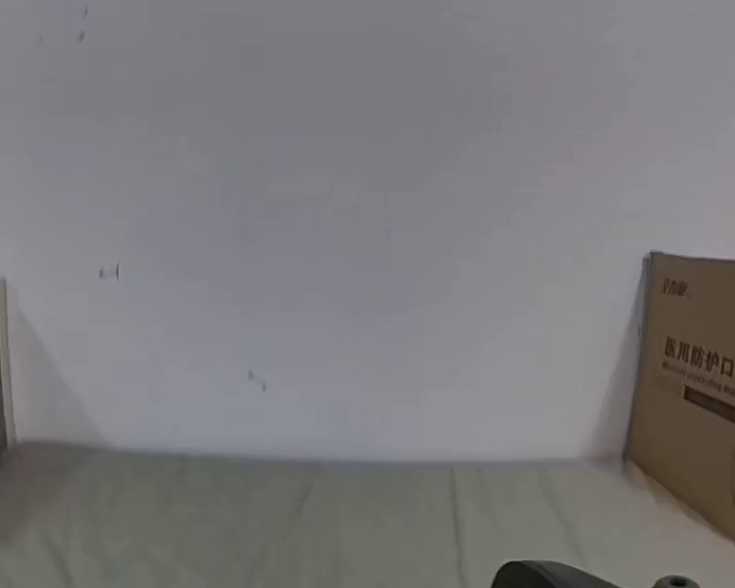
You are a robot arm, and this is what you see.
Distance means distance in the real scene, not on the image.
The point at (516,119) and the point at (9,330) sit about 125.8 centimetres from each other.
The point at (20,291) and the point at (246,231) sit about 54.5 centimetres from each other.
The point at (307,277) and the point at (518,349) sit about 50.5 centimetres from each other.
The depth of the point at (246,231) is 110.3 centimetres.
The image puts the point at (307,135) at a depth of 110.2 centimetres.
